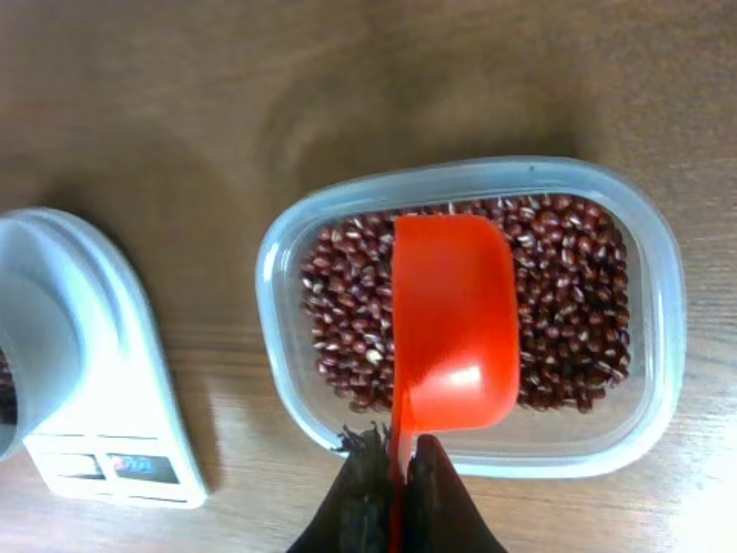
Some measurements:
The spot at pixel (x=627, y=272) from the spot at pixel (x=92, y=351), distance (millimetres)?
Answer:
309
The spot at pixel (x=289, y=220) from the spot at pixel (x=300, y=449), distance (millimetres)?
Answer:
183
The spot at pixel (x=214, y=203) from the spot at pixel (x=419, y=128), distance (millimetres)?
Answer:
136
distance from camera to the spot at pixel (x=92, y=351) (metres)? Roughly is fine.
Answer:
0.32
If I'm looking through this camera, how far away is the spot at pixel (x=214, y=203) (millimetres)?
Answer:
307
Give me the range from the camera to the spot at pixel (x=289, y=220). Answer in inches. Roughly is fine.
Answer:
8
